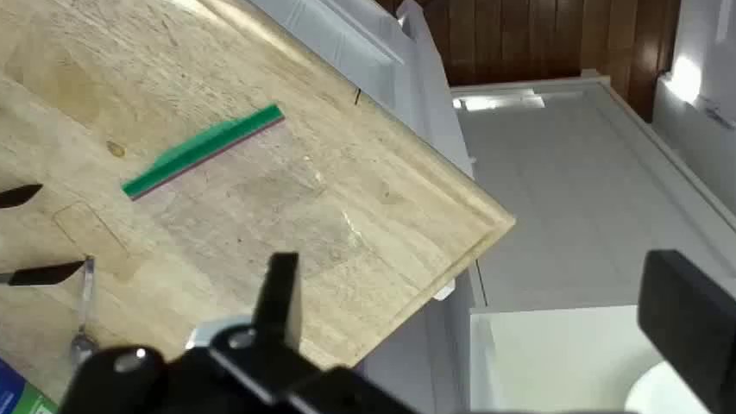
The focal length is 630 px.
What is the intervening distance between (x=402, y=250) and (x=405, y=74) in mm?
254

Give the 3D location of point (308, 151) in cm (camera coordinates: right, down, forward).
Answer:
(-5.3, -4.9, 55.6)

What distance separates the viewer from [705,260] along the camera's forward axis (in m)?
0.777

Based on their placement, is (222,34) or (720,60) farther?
(720,60)

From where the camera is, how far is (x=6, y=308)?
0.660 meters

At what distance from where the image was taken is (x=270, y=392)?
9.7 cm

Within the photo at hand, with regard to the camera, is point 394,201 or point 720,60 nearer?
point 394,201

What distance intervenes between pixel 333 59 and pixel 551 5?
0.955m

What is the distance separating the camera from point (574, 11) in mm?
1433

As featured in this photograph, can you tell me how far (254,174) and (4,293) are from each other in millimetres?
309

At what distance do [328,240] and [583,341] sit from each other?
0.342 metres

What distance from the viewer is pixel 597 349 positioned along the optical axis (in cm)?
74.6

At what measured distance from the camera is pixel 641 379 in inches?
28.39

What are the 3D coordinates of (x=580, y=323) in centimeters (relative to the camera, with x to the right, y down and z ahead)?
(24.3, 13.4, 73.3)

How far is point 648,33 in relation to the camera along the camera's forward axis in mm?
1454

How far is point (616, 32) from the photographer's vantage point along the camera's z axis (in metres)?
1.456

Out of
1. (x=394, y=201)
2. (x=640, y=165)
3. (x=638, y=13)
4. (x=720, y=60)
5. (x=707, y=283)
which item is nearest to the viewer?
(x=707, y=283)

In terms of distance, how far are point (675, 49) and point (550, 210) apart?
76.7 centimetres

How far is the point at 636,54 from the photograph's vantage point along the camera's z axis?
1.484m

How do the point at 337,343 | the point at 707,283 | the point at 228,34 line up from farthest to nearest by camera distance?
the point at 337,343
the point at 228,34
the point at 707,283

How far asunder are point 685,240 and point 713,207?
0.322ft

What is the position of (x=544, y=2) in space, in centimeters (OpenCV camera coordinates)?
(39.4, -45.9, 142.1)

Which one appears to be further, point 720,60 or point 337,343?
point 720,60
